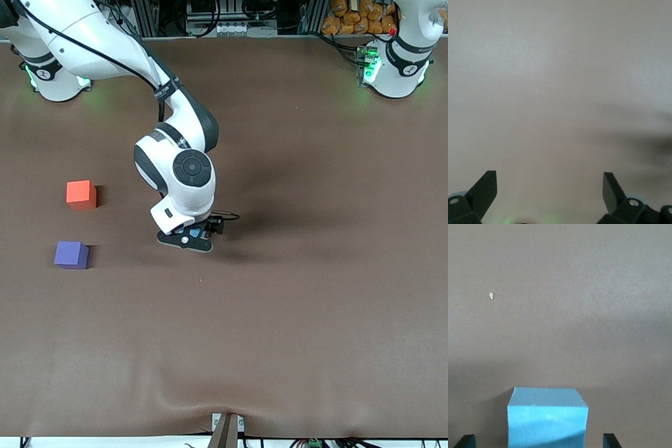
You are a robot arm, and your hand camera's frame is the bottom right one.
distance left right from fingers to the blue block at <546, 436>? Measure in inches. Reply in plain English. 0.2 inches to the right, roughly.
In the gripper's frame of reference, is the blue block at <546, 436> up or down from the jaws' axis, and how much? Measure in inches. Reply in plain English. Offset is 0.3 inches up.
